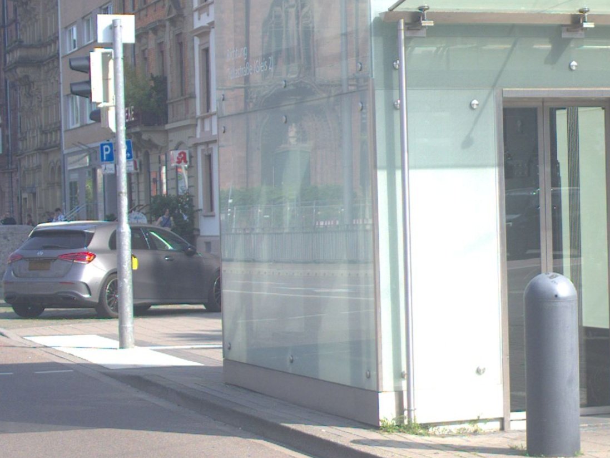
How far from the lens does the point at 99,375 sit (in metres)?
18.7

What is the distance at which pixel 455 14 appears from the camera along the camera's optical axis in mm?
11515

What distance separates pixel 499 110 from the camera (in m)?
12.0

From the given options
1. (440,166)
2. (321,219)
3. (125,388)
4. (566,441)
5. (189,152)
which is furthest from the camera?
(189,152)

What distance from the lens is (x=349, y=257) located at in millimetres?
12486

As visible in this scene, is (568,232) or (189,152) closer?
(568,232)

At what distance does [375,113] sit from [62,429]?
12.2ft

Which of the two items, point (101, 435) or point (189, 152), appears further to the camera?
point (189, 152)

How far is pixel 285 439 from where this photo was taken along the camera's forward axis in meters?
12.4

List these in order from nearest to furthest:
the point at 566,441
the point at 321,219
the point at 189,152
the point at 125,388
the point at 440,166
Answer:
1. the point at 566,441
2. the point at 440,166
3. the point at 321,219
4. the point at 125,388
5. the point at 189,152

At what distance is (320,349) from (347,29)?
2.24 metres

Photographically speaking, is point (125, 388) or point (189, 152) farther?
point (189, 152)

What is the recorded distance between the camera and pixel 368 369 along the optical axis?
12.3 metres

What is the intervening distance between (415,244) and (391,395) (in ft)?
3.10

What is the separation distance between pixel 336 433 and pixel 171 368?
22.1 ft

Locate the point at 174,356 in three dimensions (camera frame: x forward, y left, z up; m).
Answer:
(21.00, 1.44, -1.39)

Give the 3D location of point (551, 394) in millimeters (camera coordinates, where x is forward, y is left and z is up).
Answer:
(10431, -1357, -904)

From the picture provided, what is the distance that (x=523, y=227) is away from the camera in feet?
39.9

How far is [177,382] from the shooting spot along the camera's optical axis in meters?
17.3

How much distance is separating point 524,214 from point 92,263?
1628 cm

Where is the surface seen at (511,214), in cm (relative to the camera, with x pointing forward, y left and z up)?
(1203, -131, 9)

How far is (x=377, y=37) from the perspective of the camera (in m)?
11.8

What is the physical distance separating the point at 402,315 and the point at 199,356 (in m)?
9.42
